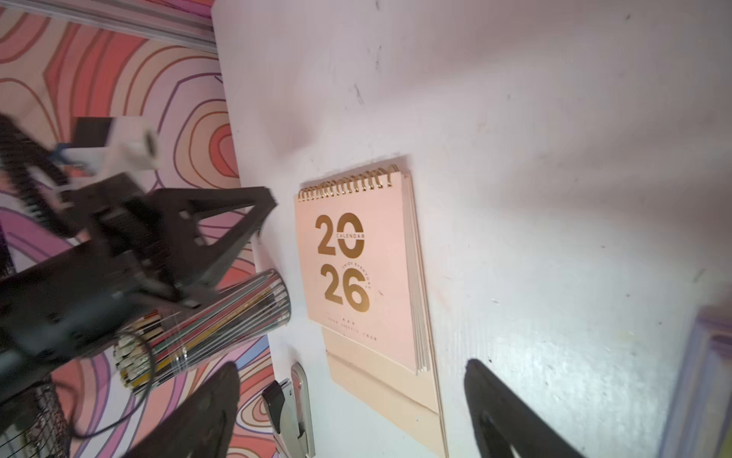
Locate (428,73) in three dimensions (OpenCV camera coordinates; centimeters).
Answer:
(4.7, -9.1, 16.1)

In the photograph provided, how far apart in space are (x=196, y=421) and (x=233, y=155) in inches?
20.20

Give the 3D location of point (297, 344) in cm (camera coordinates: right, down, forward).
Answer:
(-8.8, 16.5, 39.2)

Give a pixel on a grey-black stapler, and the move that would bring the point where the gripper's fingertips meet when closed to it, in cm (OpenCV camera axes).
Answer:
(293, 408), offset (-9.3, 20.5, 29.5)

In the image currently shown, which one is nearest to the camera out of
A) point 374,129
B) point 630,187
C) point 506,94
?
point 630,187

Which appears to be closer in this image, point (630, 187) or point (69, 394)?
point (630, 187)

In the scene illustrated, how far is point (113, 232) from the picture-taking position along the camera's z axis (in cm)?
14.8

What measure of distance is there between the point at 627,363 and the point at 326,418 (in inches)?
13.90

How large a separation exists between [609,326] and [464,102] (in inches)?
4.99

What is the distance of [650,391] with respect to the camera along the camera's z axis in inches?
4.40

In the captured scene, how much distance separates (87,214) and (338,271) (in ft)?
0.608

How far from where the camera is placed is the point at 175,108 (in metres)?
0.443

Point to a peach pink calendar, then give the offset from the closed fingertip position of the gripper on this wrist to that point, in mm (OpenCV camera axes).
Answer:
[356,278], offset (1, -7, 149)

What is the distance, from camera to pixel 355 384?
29.1 centimetres

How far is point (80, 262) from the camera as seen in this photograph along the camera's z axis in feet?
0.509

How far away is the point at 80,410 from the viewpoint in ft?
1.242

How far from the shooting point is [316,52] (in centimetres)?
23.4

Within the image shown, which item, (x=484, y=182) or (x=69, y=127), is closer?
(x=484, y=182)

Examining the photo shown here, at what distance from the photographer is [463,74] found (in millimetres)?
146
